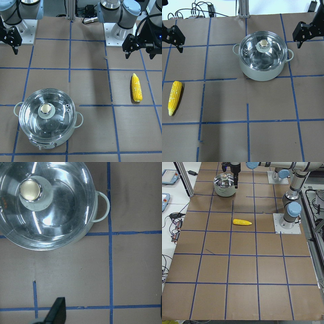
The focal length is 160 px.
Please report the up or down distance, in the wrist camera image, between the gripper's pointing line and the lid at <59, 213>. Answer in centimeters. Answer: 11.2 cm up
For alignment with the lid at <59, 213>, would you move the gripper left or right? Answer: left
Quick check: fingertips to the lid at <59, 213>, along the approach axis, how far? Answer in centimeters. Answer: 26.9 cm
